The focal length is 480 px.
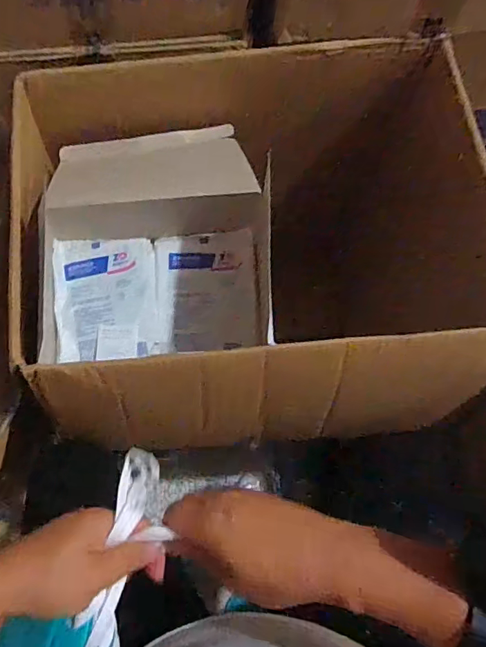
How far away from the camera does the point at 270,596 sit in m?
0.27

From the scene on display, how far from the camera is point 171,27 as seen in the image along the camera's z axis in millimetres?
654

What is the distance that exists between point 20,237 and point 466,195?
54.2cm

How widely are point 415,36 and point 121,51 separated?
380 mm

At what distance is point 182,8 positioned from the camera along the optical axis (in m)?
0.64

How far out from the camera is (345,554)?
277 mm

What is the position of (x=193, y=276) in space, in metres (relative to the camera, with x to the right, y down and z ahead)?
(-0.073, -0.059, 0.644)

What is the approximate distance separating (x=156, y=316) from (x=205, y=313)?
0.211ft

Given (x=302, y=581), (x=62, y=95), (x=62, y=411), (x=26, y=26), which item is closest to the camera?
(x=302, y=581)

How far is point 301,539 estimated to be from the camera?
284 mm

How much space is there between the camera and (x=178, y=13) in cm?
64.1

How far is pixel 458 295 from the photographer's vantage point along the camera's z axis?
661 mm

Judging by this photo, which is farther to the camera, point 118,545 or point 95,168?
point 95,168

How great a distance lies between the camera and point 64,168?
0.67 metres

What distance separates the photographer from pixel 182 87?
719 mm

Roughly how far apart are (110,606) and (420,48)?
75.4cm

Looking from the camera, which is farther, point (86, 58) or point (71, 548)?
point (86, 58)

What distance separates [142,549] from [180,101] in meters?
0.64

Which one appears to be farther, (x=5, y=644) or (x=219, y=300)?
(x=219, y=300)

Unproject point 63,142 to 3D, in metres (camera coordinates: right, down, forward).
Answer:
(-0.269, -0.261, 0.696)

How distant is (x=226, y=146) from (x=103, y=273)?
0.26 metres

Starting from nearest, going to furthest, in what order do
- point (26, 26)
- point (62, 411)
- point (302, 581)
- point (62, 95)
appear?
point (302, 581)
point (62, 411)
point (26, 26)
point (62, 95)

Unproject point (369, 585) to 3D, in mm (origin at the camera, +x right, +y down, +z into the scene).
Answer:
(67, 147, 270)
